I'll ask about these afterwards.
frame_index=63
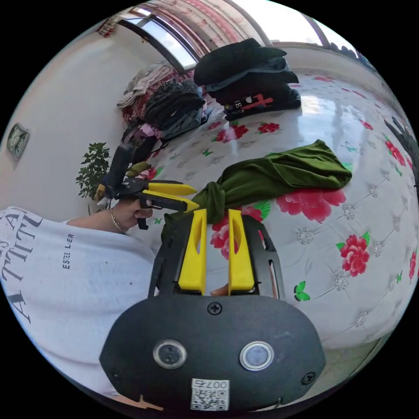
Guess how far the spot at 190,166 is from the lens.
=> 57.4 centimetres
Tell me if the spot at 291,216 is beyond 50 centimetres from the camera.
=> no
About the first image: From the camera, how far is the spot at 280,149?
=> 36.1 centimetres
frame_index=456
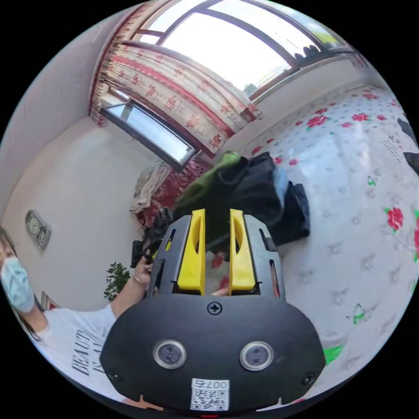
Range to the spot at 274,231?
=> 43.6 centimetres
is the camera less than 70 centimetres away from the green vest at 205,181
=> yes
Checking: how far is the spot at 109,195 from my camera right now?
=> 150.5 centimetres
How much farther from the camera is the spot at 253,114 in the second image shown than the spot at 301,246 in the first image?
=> 93.6 centimetres
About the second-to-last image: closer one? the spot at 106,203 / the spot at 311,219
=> the spot at 311,219
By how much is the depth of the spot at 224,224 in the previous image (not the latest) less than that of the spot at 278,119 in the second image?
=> 77.9 centimetres
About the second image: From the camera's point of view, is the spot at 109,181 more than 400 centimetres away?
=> no
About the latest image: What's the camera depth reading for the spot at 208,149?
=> 166.9 centimetres
